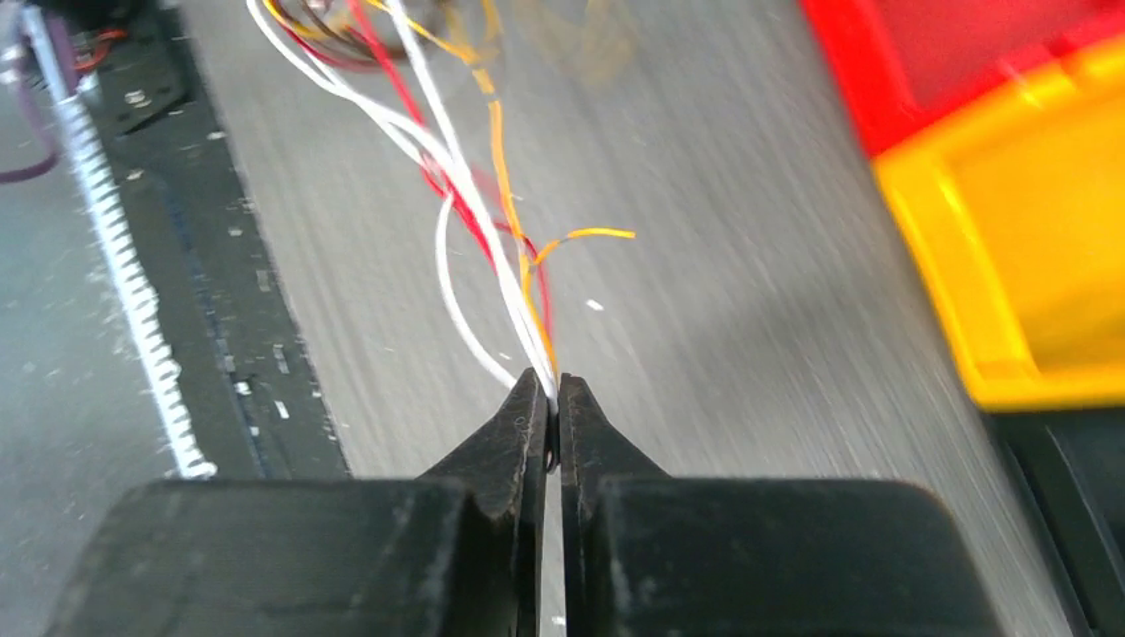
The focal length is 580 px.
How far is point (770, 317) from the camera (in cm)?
30.9
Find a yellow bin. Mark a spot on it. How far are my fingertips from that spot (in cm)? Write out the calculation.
Where the fingertips would meet: pixel (553, 385), depth ≈ 14.9 cm
Yellow bin: pixel (1002, 182), depth ≈ 27.9 cm
Forward = object depth - fingertip depth = 27.9 - 14.9 = 13.0 cm
Right of the fingertips ≈ 21.8 cm
Down from the fingertips ≈ -8.5 cm
Total distance = sqrt(forward^2 + right^2 + down^2) = sqrt(13.0^2 + 21.8^2 + (-8.5)^2) = 26.8 cm
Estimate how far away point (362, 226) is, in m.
0.371
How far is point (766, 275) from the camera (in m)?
0.310
